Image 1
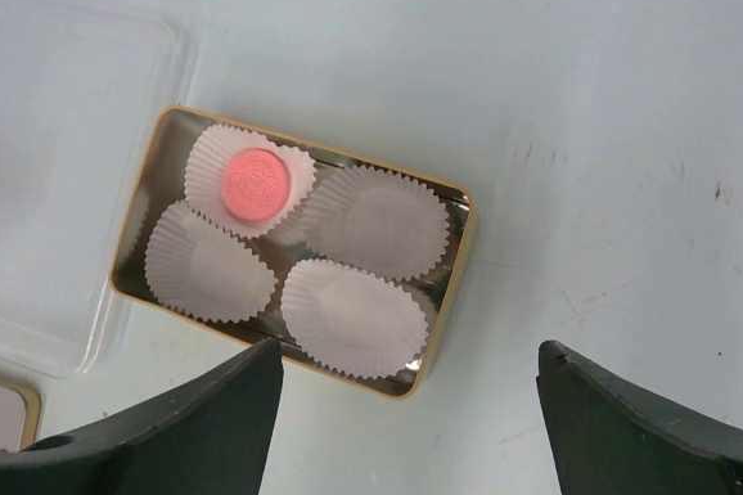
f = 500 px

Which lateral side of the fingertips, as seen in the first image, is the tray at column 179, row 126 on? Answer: left
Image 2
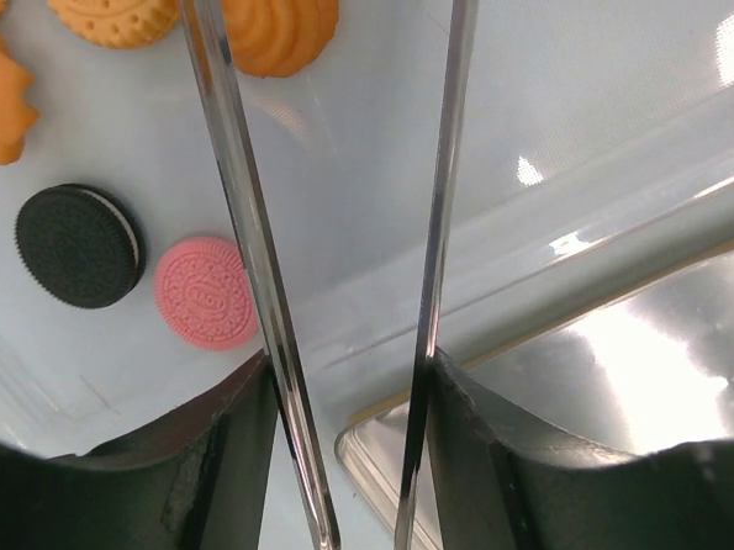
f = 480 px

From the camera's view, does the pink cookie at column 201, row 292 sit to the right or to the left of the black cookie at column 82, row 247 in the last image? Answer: right
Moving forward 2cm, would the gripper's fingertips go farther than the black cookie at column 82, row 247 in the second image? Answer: No.
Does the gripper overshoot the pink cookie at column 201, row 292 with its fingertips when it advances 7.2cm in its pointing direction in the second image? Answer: Yes.
